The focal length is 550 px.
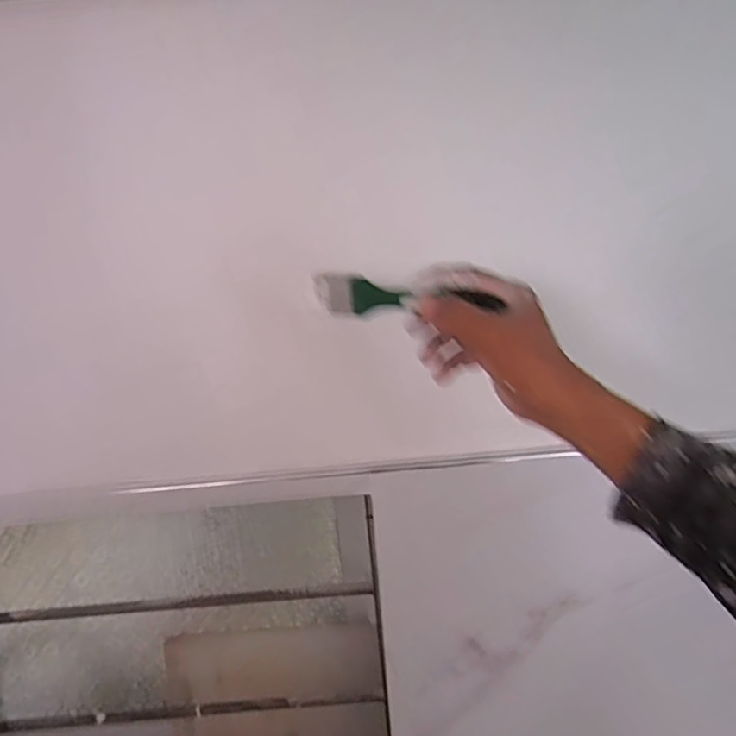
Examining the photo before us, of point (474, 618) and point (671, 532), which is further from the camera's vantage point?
point (474, 618)

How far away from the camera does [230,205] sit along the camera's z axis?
88.8cm

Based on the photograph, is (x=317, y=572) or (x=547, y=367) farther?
(x=317, y=572)

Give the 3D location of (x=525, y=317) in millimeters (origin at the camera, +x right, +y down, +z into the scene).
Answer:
(110, -35, 391)

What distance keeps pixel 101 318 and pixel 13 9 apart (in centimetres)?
41.4

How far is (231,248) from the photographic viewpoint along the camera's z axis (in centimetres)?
90.0

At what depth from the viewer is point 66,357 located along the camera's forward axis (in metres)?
0.814

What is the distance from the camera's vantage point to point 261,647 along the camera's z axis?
901 millimetres

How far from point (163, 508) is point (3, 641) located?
0.381 metres

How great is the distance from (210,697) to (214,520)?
27.6 cm

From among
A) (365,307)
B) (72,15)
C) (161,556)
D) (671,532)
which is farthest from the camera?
(161,556)

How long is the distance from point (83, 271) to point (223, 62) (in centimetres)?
37.5

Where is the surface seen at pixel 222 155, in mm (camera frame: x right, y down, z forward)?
(-232, -337, 863)

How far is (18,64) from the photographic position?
71.2 cm

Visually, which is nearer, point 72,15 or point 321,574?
point 72,15

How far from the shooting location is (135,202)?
33.06 inches

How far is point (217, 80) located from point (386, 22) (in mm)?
259

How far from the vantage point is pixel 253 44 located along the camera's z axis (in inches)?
30.99

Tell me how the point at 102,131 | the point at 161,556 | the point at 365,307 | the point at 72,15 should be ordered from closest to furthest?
1. the point at 365,307
2. the point at 72,15
3. the point at 102,131
4. the point at 161,556

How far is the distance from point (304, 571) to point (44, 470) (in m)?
0.430

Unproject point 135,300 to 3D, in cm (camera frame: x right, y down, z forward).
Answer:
(-37.6, -10.9, 87.4)

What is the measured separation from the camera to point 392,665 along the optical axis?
2.499 ft

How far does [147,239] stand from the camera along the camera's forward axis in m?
0.853
